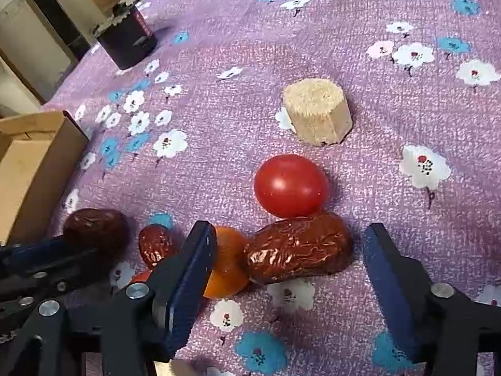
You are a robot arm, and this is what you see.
**Question:** If the orange fruit at (229, 279) had been mistakenly moved to exactly where the wrinkled brown-red date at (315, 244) is, which way would it need to go back in the image, left or right?
A: left B: right
**Answer:** A

**Question:** In a horizontally mirrored copy of this shot, the wrinkled brown-red date sits on which side of the orange fruit at (229, 279), left or right?
A: right B: left
**Answer:** B

